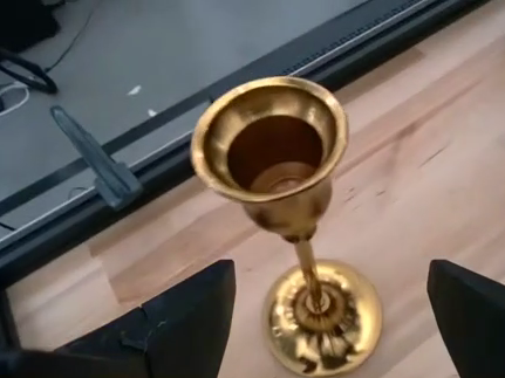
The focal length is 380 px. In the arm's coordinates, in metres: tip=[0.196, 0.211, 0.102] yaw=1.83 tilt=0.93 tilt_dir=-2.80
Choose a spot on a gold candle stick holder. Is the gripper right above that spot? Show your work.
Gold candle stick holder: pixel (270, 133)
Going straight down, the gripper lands at: (335, 280)
Error right in the image ≈ -0.013 m
Error up in the image ≈ 0.024 m
Image right, in the arm's axes = (cos(yaw), sin(yaw)) = (cos(1.83), sin(1.83)) = (-0.256, 0.967)
Image up, in the arm's axes = (-sin(yaw), cos(yaw)) = (-0.967, -0.256)
Move = error right × image right + error up × image up = -0.013 × (-0.256, 0.967) + 0.024 × (-0.967, -0.256) = (-0.020, -0.019) m
Goal = tip + move = (0.196, 0.211) + (-0.020, -0.019) = (0.176, 0.192) m
Length of the move = √((-0.020)² + (-0.019)²) = 0.028 m
Lined up (within 0.02 m)? 0.028 ≥ 0.02, so no
